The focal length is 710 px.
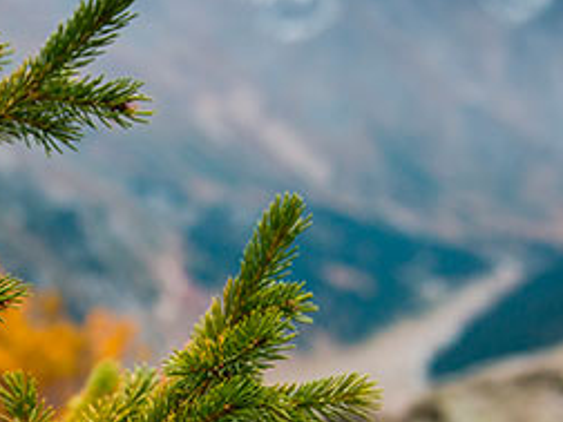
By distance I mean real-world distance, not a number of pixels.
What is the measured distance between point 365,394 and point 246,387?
0.24 meters

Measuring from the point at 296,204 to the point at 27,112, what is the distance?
531mm

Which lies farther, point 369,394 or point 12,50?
point 12,50

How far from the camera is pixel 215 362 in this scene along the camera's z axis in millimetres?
1206

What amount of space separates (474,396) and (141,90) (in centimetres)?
1322

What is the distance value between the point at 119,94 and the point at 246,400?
596mm

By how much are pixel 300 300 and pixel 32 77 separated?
0.65m

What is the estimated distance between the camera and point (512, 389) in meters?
13.6

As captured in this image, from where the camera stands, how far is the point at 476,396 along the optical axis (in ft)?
44.2

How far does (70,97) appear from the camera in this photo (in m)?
1.28

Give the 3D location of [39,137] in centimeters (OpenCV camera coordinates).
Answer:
(-47, -14, 131)

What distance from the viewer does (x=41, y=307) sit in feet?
83.7

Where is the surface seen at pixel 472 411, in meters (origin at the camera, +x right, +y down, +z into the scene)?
(3.32, 3.58, 12.99)

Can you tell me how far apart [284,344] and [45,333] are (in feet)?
76.7

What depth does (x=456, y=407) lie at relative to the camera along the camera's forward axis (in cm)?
1308

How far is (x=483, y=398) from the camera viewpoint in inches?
528

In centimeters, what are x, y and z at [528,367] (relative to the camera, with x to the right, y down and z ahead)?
(460, 299, 1411)

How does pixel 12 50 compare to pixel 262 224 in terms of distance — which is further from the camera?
pixel 12 50

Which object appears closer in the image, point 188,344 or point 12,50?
point 188,344

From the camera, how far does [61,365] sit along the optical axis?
21766 millimetres

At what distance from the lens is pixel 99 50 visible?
1.29 meters
